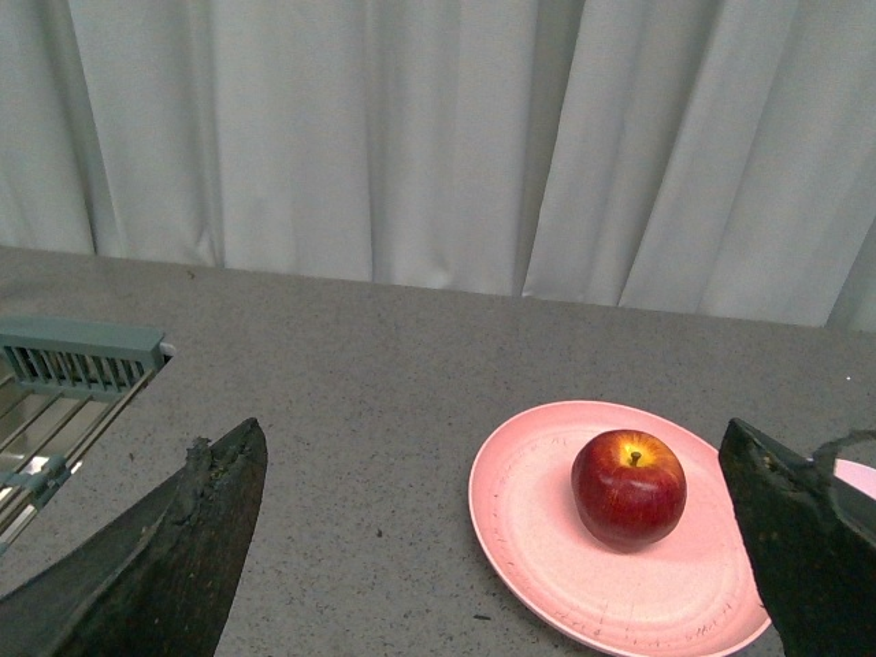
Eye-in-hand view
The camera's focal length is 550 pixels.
- check: width of the apple < 4 cm? (yes/no)
- No
- How far would I have to move to get from the grey metal rack at (69, 371) to the apple at (628, 485) in a straight line?
- About 60.6 cm
- Which object has the greater depth, the apple or the grey metal rack?
- The grey metal rack
